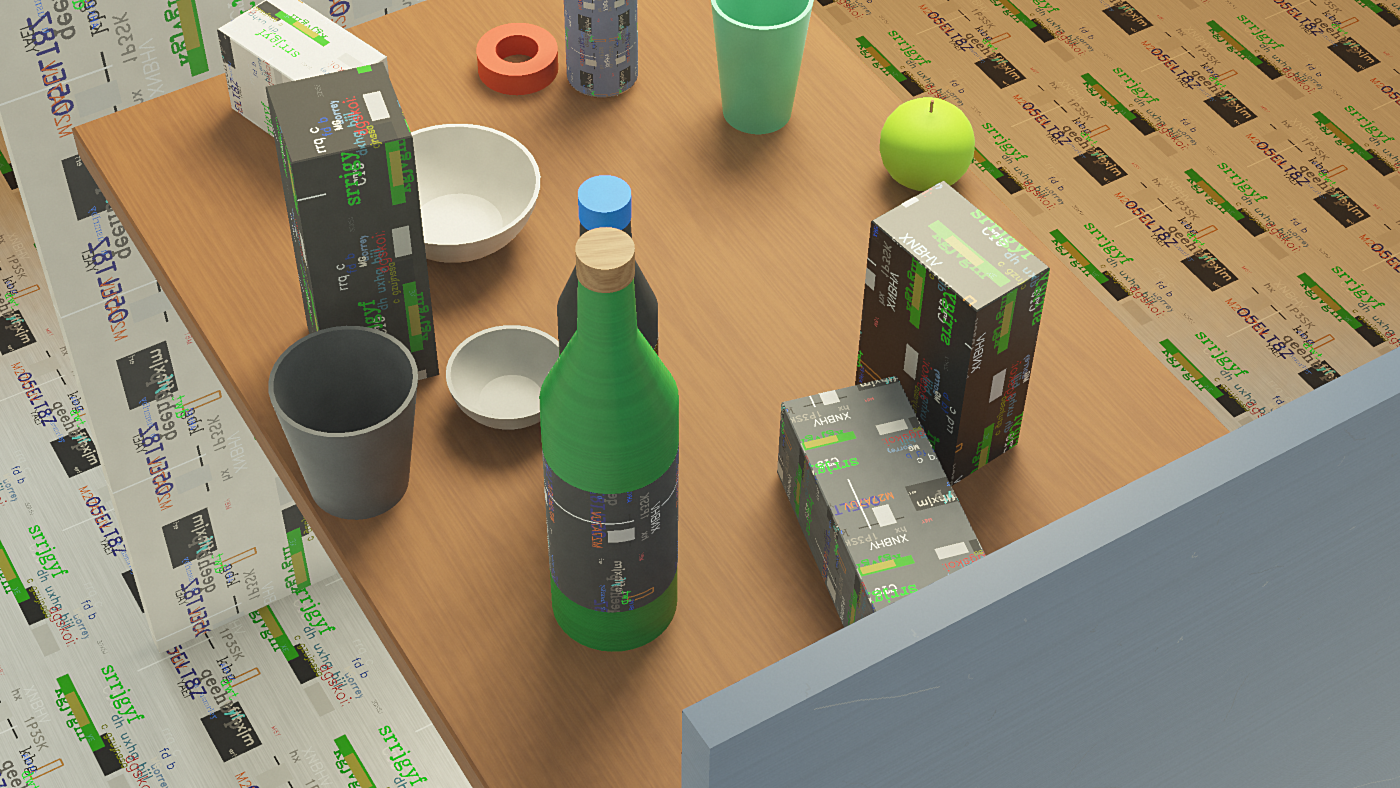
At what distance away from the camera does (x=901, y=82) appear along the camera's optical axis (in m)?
3.081

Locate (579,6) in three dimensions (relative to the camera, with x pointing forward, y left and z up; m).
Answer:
(1.592, 0.086, 0.275)

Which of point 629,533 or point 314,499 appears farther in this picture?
point 314,499

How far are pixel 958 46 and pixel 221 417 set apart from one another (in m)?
1.323

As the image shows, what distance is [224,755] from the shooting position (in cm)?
236.1

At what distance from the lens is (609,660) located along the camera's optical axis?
4.358ft

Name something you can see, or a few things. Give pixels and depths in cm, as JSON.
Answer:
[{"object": "cup", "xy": [344, 400], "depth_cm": 140.7}]

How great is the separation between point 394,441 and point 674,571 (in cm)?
18.7

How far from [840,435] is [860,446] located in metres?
0.014

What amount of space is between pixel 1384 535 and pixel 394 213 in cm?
61.4

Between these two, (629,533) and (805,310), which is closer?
(629,533)

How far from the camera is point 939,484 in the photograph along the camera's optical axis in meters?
1.330

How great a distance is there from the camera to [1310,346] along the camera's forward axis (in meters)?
2.766

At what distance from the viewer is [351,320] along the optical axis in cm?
141.0

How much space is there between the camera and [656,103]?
1654mm

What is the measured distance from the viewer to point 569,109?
64.90 inches

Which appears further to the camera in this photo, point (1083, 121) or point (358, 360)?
point (1083, 121)

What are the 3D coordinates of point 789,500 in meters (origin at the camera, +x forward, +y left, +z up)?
(1.408, -0.056, -0.067)
